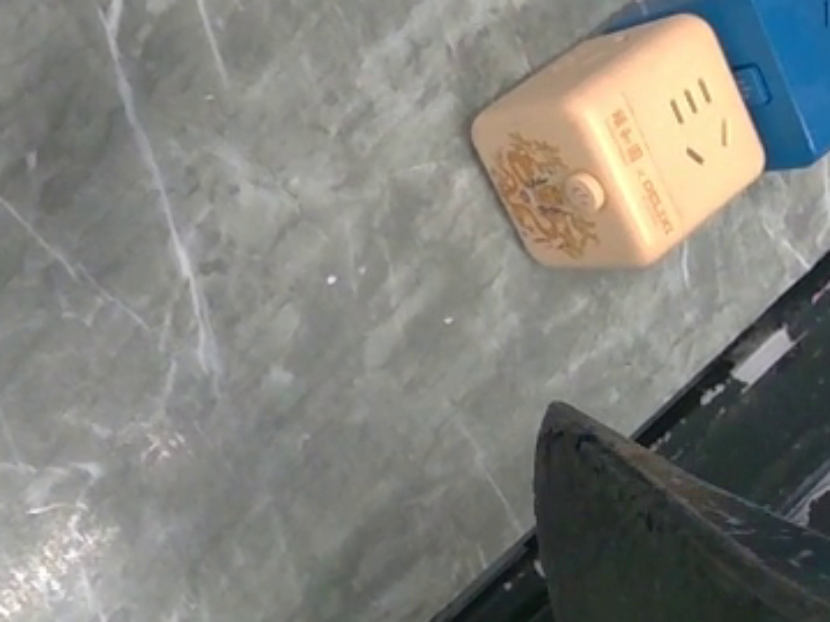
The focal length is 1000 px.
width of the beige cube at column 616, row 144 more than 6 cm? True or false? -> True.
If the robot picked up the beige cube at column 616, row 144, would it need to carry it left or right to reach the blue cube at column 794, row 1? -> right
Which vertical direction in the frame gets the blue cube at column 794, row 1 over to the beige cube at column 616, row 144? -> down
